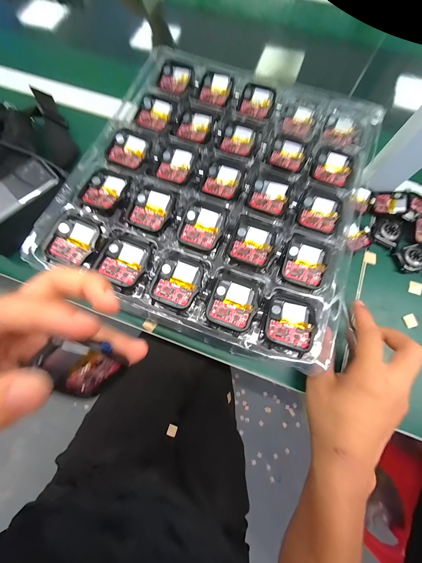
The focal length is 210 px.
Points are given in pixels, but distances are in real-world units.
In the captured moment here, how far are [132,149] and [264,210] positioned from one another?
0.147m

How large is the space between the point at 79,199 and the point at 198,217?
10.8 cm

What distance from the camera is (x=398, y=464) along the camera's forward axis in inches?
22.65

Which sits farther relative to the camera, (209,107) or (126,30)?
(126,30)

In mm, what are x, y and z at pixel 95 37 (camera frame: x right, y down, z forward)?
(-602, -1277, 1117)

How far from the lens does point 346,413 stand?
19.1cm

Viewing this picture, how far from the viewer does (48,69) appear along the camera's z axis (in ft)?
3.430

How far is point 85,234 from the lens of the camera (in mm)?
191

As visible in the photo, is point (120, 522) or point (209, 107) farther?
point (120, 522)

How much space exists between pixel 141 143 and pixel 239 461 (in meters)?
0.484

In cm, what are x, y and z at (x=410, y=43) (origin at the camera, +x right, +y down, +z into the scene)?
(42.7, -50.7, 45.6)

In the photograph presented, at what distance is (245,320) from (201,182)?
0.448 ft

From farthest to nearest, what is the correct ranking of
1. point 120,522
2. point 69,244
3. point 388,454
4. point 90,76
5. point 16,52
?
1. point 90,76
2. point 16,52
3. point 388,454
4. point 120,522
5. point 69,244

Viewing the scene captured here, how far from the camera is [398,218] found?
11.83 inches

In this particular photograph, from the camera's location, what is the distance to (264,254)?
0.611 ft

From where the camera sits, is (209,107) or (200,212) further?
(209,107)

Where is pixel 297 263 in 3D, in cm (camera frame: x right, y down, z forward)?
(7.7, -1.6, 18.9)

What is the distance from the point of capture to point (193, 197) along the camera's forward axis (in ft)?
0.652

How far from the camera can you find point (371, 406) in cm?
18.6

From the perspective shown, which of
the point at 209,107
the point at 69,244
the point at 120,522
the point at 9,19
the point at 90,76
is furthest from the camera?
the point at 90,76

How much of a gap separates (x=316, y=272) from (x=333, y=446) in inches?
6.34

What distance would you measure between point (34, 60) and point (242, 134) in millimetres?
1426

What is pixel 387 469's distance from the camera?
0.597m
